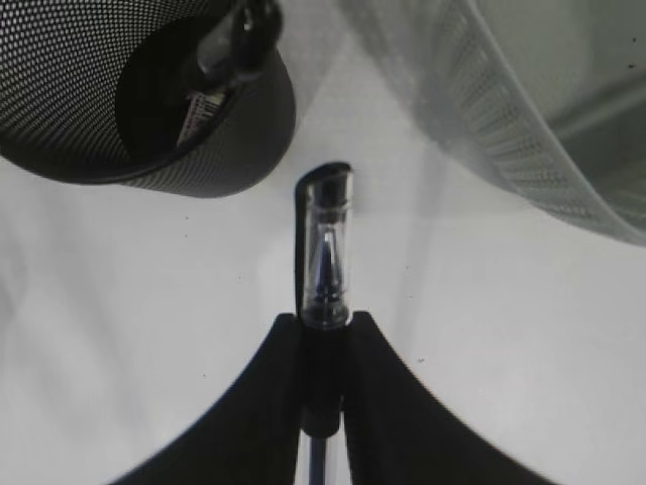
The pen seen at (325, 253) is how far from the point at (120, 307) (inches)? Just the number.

6.2

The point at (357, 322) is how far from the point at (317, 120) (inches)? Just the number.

5.1

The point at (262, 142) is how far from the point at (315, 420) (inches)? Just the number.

3.8

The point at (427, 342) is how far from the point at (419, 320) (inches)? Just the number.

0.4

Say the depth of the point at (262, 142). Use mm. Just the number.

174

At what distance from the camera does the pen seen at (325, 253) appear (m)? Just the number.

0.105

